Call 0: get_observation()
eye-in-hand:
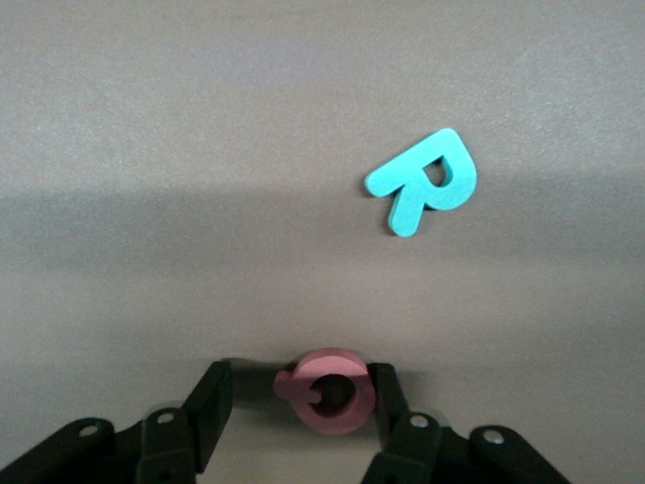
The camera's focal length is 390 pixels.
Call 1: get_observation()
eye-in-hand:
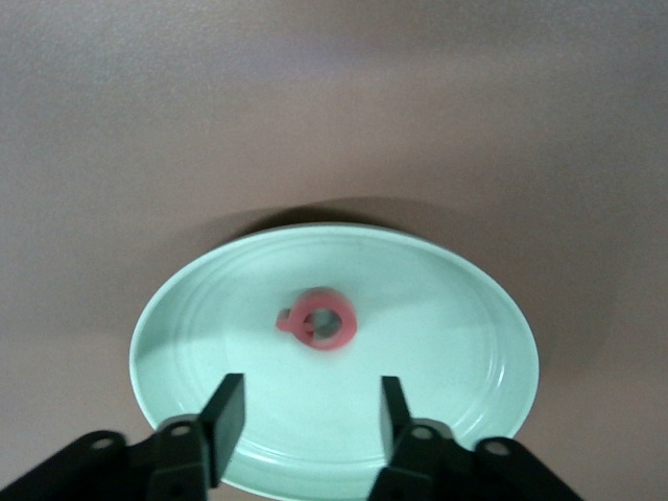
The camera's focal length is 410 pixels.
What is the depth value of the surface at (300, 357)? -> Close to 8.6 inches.
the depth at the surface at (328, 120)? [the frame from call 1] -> Depth: 6.2 inches.
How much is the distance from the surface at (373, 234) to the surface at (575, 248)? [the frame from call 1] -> Around 4.0 inches, point to point.
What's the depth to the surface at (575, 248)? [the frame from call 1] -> Close to 7.3 inches.
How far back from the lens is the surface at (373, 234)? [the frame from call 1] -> Maybe 6.1 inches.
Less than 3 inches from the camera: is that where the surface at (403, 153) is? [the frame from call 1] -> no
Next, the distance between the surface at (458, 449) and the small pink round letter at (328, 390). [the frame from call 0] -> Close to 2.2 inches.
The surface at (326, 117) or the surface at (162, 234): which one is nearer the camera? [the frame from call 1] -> the surface at (326, 117)
